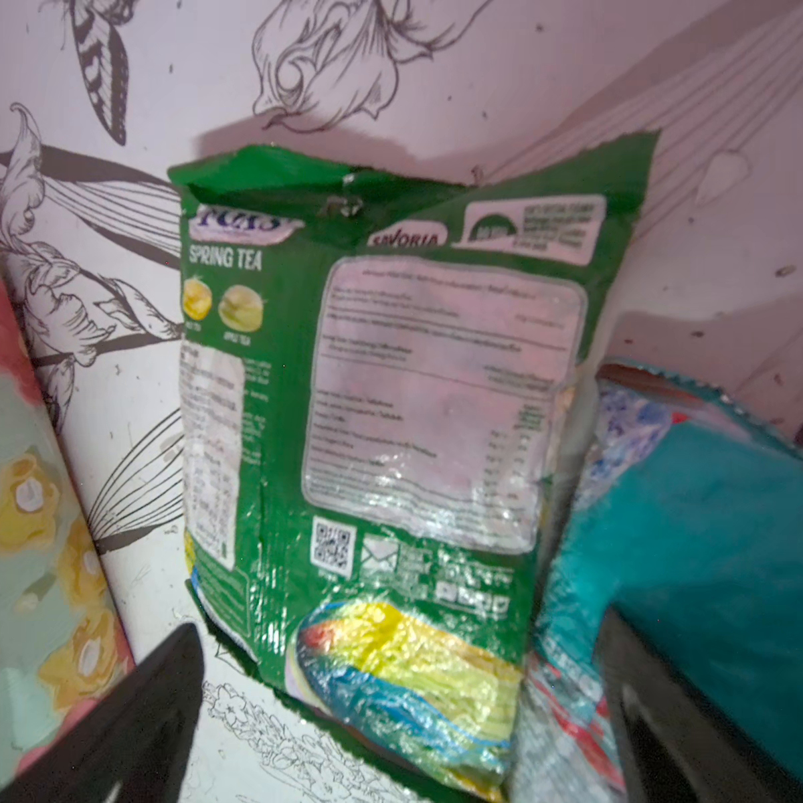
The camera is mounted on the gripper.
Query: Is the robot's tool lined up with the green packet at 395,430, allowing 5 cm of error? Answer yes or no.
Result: Yes.
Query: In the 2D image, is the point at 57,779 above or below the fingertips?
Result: Below.
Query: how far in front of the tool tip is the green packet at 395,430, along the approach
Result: 1.2 in.
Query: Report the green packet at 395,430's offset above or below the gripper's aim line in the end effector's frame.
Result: 1.2 in up.
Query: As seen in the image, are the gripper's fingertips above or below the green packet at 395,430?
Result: Below.
